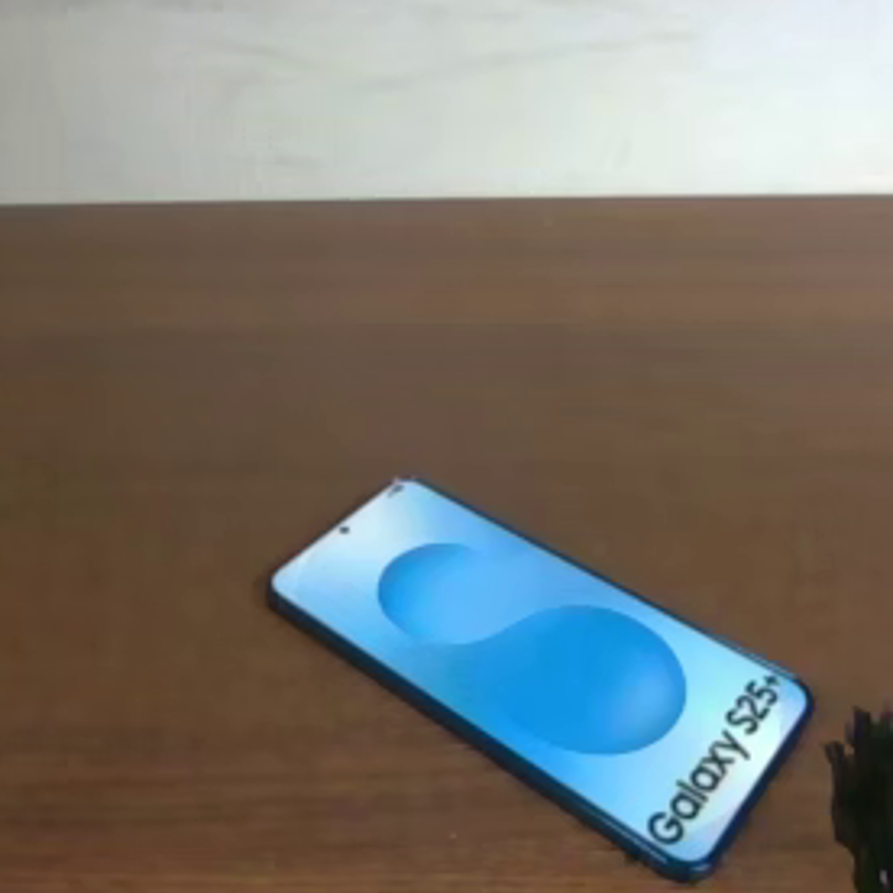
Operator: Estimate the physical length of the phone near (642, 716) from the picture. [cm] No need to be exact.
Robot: about 16 cm
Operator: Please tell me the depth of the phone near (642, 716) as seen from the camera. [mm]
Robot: about 297 mm
